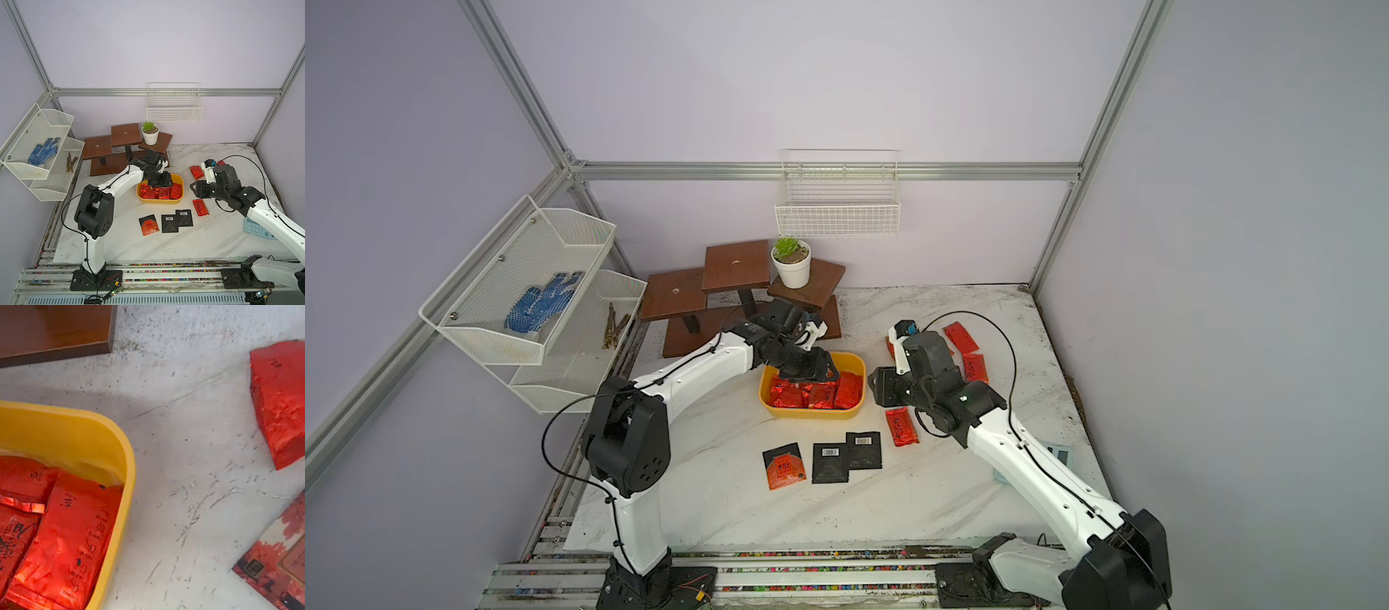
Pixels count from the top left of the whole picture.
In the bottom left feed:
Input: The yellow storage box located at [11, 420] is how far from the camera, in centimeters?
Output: 31.1 centimeters
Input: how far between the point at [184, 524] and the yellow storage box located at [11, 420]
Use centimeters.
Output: 16.3 centimeters
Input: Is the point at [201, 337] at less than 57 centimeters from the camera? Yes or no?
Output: yes
